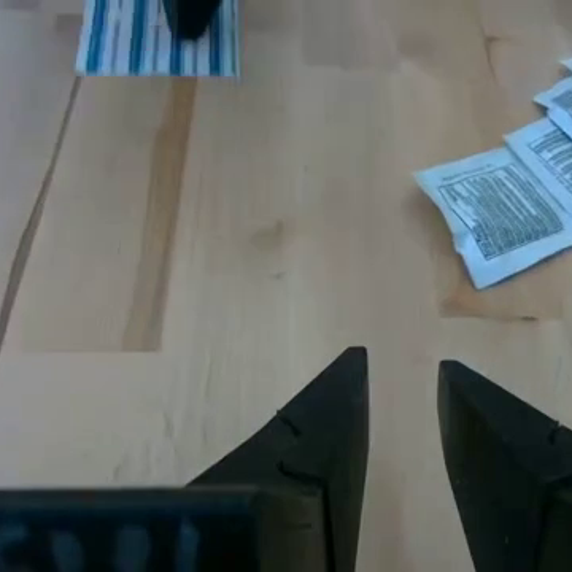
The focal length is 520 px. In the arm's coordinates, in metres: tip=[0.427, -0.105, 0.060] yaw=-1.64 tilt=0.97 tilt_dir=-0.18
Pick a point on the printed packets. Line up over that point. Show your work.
Printed packets: pixel (541, 177)
Spot straight below the gripper: (366, 445)
Offset right in the picture ≈ 0.070 m
Offset up in the picture ≈ 0.107 m
Picture right, in the arm's axes = (cos(yaw), sin(yaw)) = (cos(-1.64), sin(-1.64)) = (-0.069, -0.998)
Picture up, in the arm's axes = (-sin(yaw), cos(yaw)) = (0.998, -0.069)
Move = offset right × picture right + offset up × picture up = 0.070 × (-0.069, -0.998) + 0.107 × (0.998, -0.069) = (0.102, -0.077) m
Goal = tip + move = (0.427, -0.105) + (0.102, -0.077) = (0.529, -0.182) m
Distance to move = √(0.102² + (-0.077)²) = 0.128 m
Already lined up (within 0.02 m)? 0.128 ≥ 0.02, so no
